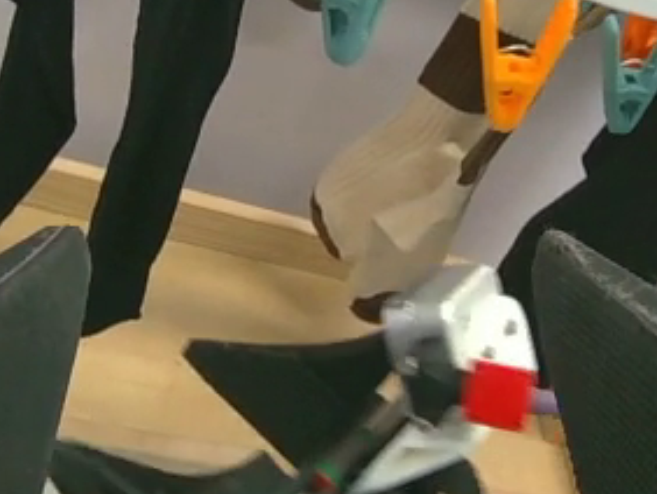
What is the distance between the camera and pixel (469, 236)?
It's 0.891 m away.
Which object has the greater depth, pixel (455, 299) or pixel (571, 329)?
Pixel (455, 299).
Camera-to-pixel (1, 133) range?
Its depth is about 0.445 m.
